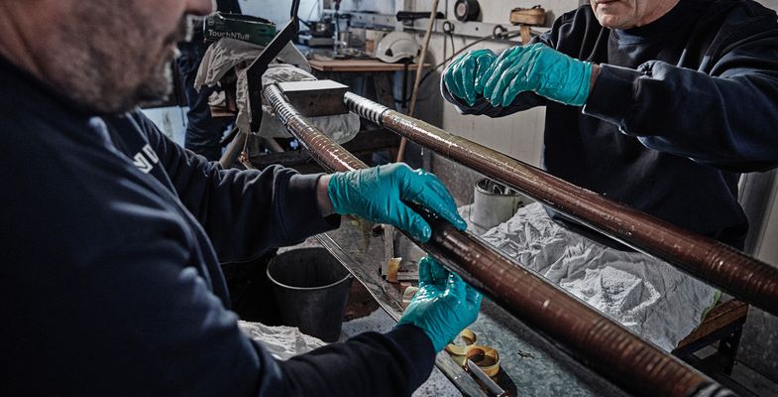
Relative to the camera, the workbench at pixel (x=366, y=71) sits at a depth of 116.6 inches.
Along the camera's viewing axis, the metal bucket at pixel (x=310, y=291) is 66.7 inches out.
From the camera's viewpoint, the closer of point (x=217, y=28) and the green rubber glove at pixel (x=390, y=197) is the green rubber glove at pixel (x=390, y=197).
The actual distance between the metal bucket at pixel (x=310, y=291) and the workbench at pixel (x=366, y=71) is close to 61.8 inches.
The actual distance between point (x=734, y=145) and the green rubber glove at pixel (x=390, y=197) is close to 25.2 inches.
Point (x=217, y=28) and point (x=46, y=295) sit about 69.3 inches from each other.
